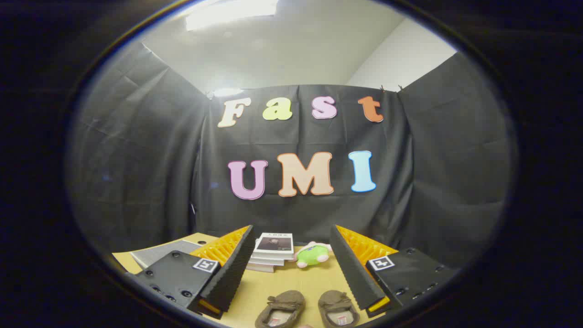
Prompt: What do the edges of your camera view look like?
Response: Dark, with a rounded border

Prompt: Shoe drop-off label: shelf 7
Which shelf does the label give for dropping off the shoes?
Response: Shelf 7

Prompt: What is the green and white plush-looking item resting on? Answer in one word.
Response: Table

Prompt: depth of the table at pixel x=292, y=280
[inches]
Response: The table at pixel x=292, y=280 sits about 15.1 inches away.

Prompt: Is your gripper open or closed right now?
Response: It's open

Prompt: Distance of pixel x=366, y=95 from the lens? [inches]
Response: Looks like 44.0 inches.

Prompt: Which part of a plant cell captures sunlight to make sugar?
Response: The chloroplast

